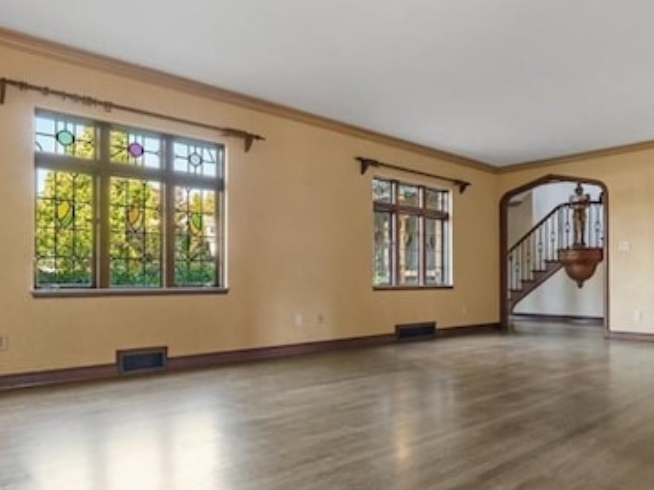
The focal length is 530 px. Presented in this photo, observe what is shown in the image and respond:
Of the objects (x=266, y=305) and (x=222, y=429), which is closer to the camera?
(x=222, y=429)

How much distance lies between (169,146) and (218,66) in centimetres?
92

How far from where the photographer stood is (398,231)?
24.9 feet

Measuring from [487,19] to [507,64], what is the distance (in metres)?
0.93

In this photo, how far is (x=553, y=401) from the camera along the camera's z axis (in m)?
3.60

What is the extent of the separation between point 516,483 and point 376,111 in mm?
4811

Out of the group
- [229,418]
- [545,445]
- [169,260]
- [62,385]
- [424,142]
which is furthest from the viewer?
[424,142]

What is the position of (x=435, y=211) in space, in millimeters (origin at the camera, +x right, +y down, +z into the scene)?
(1697, -503, 8181)

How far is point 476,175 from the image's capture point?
8.76 m

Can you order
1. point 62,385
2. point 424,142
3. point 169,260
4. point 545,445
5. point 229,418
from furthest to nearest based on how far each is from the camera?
point 424,142
point 169,260
point 62,385
point 229,418
point 545,445

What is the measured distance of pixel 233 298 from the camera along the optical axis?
556cm

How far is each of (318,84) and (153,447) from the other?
3825 millimetres

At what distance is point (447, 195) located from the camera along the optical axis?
8345mm

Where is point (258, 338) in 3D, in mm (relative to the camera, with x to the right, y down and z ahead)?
(-725, 1029, 5728)

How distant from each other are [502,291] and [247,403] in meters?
6.48

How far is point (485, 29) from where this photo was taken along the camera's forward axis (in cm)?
410

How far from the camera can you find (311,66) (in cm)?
492

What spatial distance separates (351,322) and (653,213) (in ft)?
14.8

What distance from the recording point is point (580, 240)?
871 centimetres

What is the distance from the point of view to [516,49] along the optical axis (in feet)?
14.6

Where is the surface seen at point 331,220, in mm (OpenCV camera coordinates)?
(74, -286, 6567)

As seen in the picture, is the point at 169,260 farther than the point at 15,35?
Yes

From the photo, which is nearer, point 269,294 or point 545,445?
point 545,445
